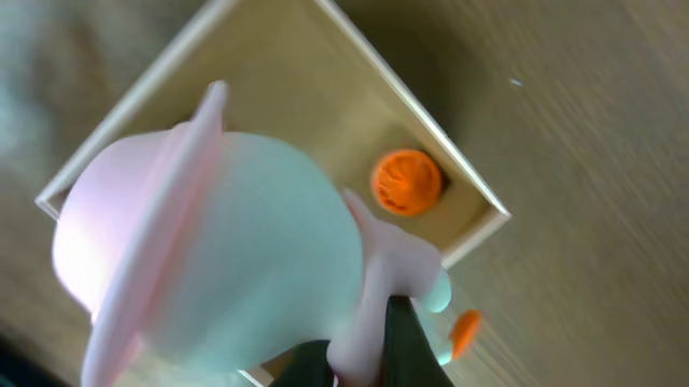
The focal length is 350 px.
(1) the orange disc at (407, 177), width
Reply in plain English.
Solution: Approximately 2.1 inches.
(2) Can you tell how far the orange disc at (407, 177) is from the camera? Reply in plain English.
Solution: 10.7 inches from the camera.
